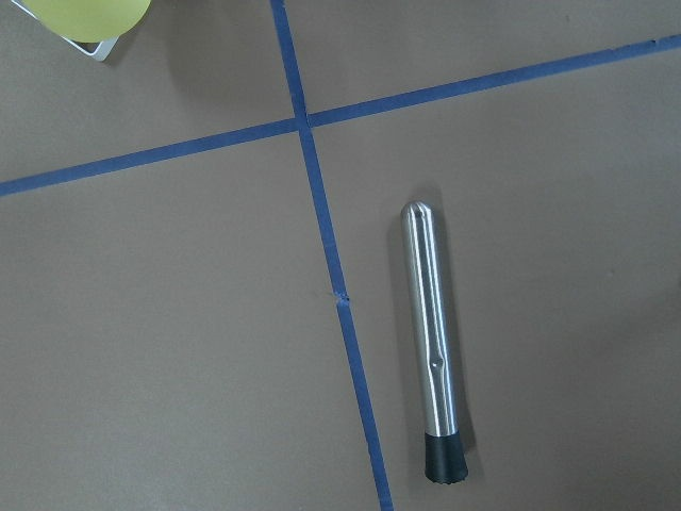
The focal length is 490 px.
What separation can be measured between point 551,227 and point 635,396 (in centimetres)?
15.1

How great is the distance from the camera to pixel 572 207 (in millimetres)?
374

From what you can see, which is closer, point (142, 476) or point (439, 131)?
point (439, 131)

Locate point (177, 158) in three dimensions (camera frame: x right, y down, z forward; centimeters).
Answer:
(-12.2, -7.5, 36.9)

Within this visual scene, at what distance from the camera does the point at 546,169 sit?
0.371 m

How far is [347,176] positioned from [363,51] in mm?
91

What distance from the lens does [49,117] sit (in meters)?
0.366

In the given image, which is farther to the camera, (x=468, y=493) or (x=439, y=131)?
(x=468, y=493)

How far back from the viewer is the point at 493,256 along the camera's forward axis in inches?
14.86

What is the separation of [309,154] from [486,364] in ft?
0.693

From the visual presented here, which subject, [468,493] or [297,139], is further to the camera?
[468,493]

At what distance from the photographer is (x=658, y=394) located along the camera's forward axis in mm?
388

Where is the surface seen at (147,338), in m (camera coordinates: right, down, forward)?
(-0.150, 0.061, 0.382)

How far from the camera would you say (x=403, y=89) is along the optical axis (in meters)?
0.365

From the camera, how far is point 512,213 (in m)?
0.374

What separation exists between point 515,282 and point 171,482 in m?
0.313

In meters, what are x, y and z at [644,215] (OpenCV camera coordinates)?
(0.230, -0.033, 0.375)

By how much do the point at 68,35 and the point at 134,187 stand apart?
0.390 feet

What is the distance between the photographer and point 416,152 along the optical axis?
0.370 metres

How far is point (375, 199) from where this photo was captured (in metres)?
0.373

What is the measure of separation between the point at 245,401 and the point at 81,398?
12.8 cm
